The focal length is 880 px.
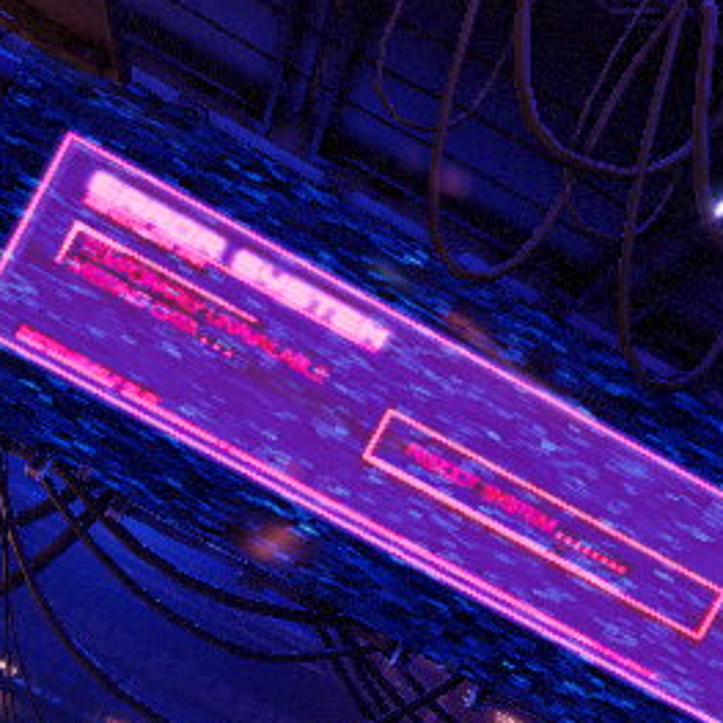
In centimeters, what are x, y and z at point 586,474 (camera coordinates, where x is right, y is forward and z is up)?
(272, 1064, -136)

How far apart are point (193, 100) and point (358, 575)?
19.8ft

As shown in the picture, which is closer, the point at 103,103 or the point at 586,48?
the point at 586,48

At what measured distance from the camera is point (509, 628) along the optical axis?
10.8m

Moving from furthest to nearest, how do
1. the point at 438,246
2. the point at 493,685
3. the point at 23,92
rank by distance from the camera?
the point at 493,685 → the point at 23,92 → the point at 438,246

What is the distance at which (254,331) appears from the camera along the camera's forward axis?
34.1 ft

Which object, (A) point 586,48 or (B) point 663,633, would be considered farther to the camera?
(B) point 663,633

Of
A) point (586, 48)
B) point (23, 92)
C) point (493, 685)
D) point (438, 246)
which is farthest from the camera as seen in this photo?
point (493, 685)

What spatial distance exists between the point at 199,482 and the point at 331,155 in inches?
165

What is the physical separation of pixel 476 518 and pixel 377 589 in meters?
1.48

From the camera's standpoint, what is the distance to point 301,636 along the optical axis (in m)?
31.0

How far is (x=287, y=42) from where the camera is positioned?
345 inches

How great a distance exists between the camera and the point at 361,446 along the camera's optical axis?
10543mm

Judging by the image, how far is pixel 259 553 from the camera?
10618 mm

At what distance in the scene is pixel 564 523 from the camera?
1068 cm

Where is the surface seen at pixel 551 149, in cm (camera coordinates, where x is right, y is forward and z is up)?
(129, 596, 144)

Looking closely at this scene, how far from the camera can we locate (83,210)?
403 inches

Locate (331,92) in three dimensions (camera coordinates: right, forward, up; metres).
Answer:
(-0.32, 9.15, 2.82)

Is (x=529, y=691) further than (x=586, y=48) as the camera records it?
Yes

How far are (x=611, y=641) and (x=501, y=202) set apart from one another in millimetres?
5499

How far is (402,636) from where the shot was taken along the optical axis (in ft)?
35.2

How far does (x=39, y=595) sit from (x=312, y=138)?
630cm

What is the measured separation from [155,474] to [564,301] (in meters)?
5.36
